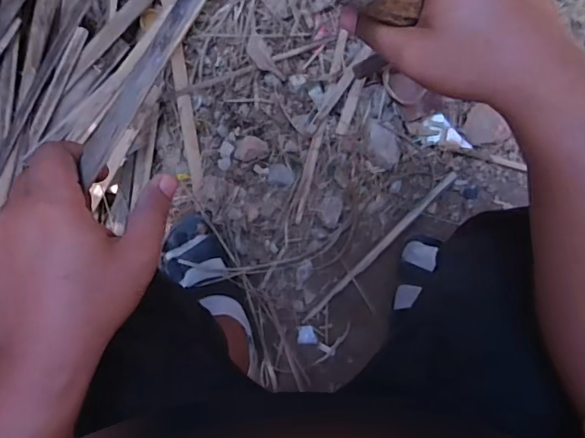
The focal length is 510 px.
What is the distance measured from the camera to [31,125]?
760mm

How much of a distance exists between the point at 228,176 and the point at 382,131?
0.25 metres

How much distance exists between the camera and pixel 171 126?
826mm

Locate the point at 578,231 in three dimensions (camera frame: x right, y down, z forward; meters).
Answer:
(0.166, 0.007, 0.304)

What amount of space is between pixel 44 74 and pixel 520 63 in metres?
0.71

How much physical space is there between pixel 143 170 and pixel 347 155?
326 mm

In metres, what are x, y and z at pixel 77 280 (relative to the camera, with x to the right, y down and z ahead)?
(-0.118, 0.033, 0.276)

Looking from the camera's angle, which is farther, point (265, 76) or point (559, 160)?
point (265, 76)

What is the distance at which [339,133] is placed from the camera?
791mm

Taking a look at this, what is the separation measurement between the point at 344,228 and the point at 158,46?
1.778ft

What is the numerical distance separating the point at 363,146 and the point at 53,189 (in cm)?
55.6

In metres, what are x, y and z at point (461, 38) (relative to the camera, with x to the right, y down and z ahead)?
(0.093, -0.100, 0.287)

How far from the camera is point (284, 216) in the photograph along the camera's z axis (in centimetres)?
79.1

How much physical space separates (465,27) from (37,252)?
0.873 ft

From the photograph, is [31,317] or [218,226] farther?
[218,226]

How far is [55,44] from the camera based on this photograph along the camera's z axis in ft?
2.54

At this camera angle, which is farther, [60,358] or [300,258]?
[300,258]

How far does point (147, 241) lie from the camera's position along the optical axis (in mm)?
313

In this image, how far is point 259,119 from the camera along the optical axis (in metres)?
0.84

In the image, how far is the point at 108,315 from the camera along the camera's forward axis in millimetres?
290

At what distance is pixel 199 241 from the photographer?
80.5cm
